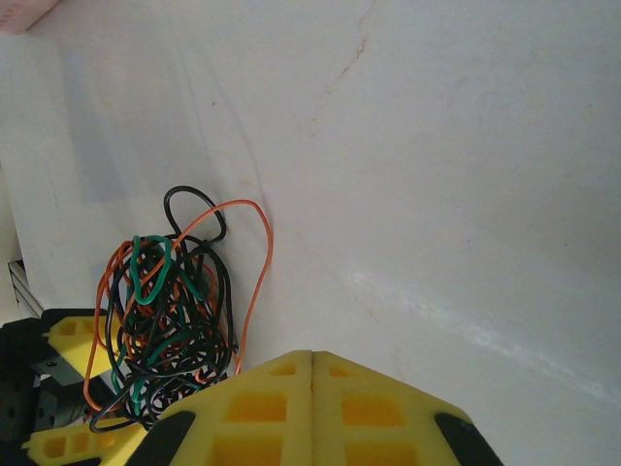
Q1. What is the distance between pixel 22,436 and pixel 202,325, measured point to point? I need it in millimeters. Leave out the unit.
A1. 134

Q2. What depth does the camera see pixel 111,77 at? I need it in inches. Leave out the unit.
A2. 9.8

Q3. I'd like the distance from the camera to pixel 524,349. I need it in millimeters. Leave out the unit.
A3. 116

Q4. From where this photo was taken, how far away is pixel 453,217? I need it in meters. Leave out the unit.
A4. 0.121

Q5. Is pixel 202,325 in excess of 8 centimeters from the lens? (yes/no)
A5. Yes.

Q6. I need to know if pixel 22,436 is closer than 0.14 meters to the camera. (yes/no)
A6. No.

